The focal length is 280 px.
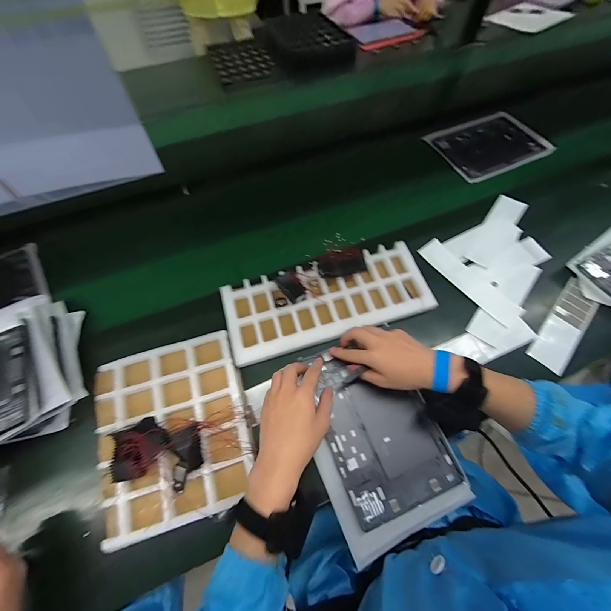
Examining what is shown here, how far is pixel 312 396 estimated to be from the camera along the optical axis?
369 mm

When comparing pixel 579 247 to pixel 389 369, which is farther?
pixel 579 247

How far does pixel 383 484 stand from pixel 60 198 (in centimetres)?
76.2

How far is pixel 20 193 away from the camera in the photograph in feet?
1.617

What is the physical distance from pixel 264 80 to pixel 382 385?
1.060m

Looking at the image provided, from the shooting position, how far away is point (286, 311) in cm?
50.2

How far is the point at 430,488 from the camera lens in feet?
1.320

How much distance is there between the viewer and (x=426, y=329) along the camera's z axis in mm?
512

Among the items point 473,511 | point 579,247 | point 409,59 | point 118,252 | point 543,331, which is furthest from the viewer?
point 409,59

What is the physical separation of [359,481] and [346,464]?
27 mm

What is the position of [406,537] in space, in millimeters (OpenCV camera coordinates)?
(139, 319, 383)

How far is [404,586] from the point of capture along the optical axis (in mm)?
292

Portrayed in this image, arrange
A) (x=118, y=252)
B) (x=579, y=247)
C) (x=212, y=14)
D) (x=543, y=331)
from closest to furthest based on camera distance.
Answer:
1. (x=543, y=331)
2. (x=118, y=252)
3. (x=579, y=247)
4. (x=212, y=14)

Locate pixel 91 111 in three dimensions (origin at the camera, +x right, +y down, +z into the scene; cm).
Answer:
(-37.4, -34.0, 48.8)

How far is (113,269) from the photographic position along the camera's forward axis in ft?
2.123

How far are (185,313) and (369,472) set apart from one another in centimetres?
42.8

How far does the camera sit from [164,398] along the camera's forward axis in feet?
1.481

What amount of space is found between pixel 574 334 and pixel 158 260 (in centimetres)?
88.9

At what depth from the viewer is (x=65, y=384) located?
417 millimetres

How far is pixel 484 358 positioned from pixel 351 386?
23.7 centimetres

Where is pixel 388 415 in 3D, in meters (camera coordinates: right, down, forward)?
(0.133, 0.176, 0.445)

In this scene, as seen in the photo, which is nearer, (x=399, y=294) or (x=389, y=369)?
(x=389, y=369)

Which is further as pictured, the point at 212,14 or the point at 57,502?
the point at 212,14
